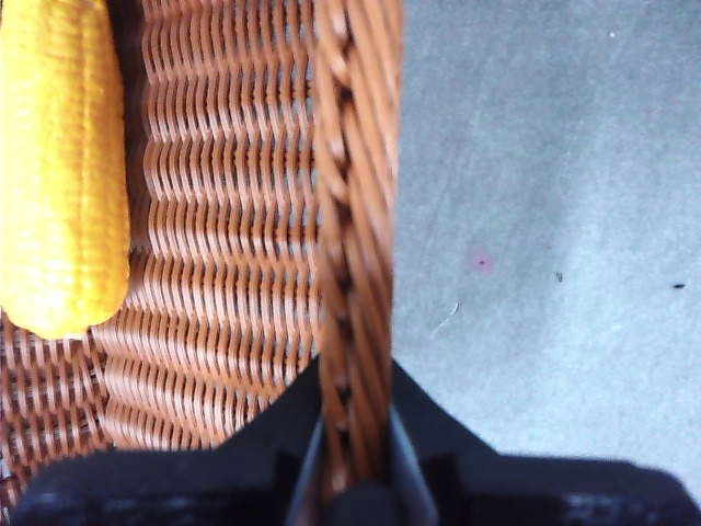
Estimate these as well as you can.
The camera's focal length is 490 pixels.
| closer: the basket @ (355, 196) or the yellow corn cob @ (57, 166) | basket |
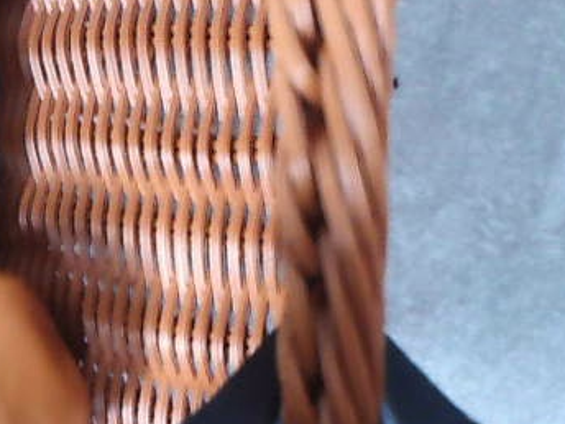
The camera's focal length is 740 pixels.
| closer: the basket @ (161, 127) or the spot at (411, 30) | basket @ (161, 127) |
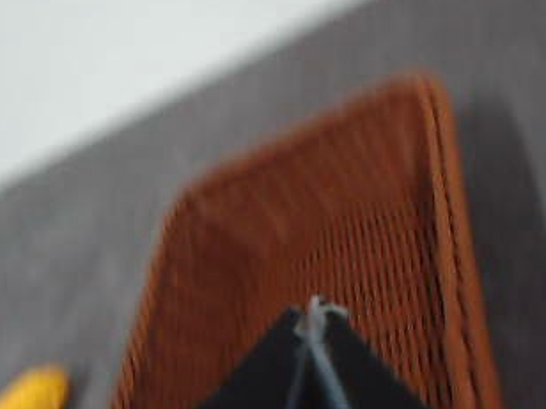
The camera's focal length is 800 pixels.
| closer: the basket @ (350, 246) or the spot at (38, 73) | basket @ (350, 246) |
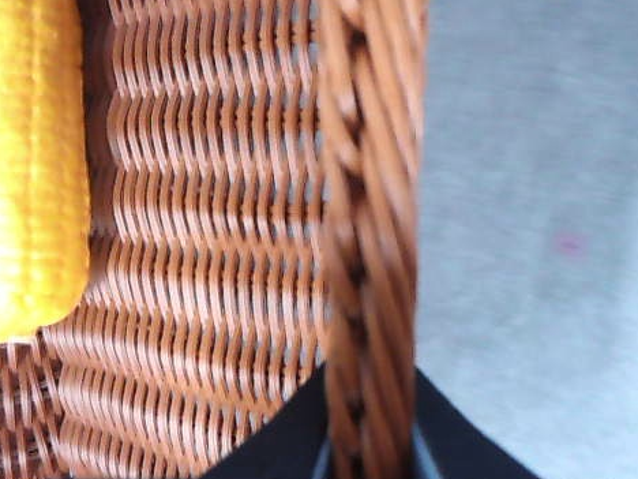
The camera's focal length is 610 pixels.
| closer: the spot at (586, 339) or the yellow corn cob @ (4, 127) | yellow corn cob @ (4, 127) |
